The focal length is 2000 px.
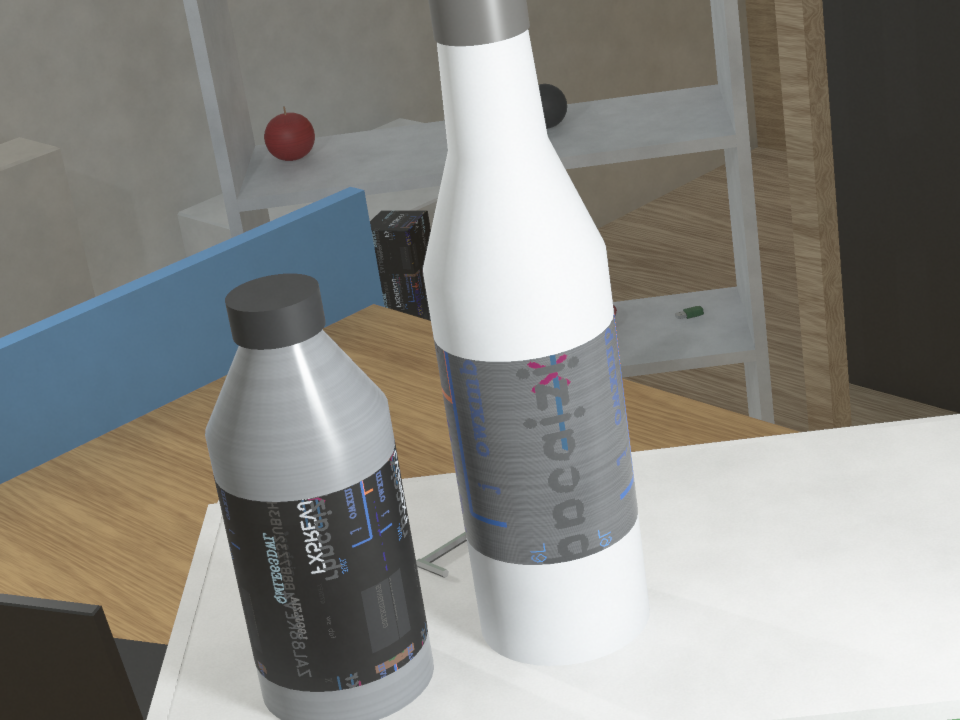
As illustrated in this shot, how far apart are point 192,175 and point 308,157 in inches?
48.40

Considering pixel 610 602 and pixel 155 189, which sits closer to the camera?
pixel 610 602

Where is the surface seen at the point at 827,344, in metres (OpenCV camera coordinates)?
(0.551, -0.025, 3.170)

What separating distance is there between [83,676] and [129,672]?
1.062 feet

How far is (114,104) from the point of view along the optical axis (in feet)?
11.539

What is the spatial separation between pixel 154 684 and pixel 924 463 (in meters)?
0.664

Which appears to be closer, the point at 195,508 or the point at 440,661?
the point at 440,661

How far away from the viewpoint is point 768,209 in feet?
14.579

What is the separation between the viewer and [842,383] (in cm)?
322.2

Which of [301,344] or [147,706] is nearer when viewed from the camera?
[301,344]

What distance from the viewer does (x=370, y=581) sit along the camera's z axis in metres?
0.647

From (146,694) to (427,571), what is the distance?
57.9cm

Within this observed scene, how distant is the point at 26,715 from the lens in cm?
102.5

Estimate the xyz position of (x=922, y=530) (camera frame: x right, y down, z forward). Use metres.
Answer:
(0.161, 0.062, 0.727)

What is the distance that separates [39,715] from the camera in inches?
40.17

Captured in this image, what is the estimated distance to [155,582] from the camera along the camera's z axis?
143.4 centimetres

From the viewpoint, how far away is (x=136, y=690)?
1285mm
